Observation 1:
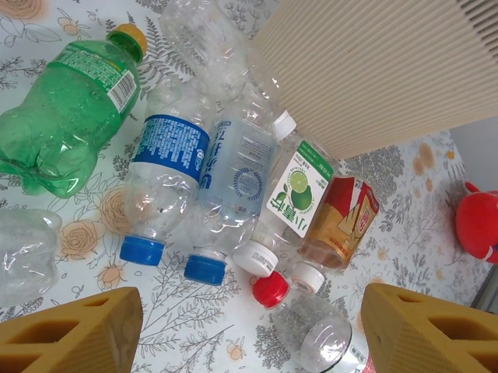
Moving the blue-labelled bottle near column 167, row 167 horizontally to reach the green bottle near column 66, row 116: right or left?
left

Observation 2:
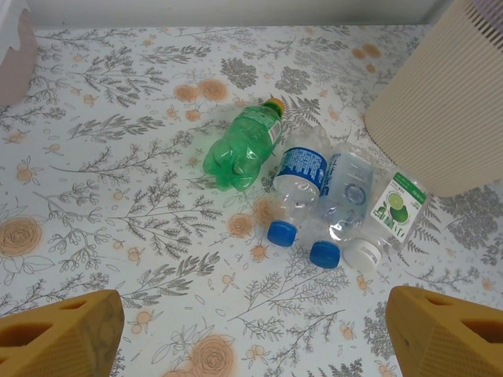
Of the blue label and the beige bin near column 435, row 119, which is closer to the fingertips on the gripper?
the blue label

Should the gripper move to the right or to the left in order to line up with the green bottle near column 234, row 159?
left

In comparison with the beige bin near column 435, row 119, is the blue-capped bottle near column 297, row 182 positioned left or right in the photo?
left

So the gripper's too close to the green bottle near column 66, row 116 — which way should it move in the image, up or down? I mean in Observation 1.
down

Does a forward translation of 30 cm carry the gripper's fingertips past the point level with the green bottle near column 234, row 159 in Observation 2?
yes

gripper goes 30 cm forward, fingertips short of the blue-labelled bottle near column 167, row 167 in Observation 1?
no

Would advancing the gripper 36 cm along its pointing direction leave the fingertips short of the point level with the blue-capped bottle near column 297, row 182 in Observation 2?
no

